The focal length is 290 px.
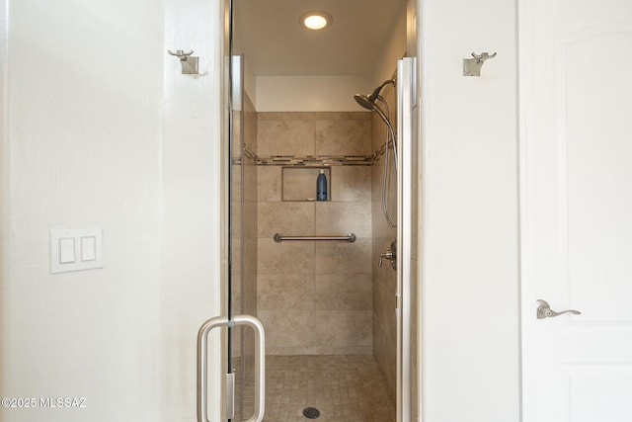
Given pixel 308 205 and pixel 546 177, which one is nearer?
pixel 546 177

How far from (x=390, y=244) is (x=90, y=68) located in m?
1.73

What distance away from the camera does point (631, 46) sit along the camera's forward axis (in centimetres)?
103

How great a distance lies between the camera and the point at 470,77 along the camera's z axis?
999 mm

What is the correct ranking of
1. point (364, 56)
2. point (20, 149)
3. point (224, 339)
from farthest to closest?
point (364, 56), point (224, 339), point (20, 149)

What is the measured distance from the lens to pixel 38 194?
0.77 metres

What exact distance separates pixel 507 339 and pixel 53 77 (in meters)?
1.60

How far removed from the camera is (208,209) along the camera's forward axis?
3.15 ft

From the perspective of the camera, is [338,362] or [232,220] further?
[338,362]

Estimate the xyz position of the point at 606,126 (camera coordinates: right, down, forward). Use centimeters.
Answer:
(103, -30, 102)

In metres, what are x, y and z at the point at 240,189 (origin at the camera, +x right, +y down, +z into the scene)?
(-0.27, -0.08, 1.05)

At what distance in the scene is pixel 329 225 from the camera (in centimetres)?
262

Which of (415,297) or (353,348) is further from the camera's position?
(353,348)

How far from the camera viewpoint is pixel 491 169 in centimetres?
100

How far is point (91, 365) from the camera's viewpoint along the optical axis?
2.76ft

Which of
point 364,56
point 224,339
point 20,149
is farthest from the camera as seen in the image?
point 364,56

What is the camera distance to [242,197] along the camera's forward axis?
1114 mm

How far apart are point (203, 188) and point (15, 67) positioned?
1.78 feet

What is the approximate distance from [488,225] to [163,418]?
126 centimetres

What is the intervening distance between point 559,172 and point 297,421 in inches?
71.1

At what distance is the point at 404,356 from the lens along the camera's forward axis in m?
1.04

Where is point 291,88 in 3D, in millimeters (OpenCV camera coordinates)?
(-219, -1106, 2613)

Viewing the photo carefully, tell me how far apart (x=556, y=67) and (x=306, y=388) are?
7.28 ft
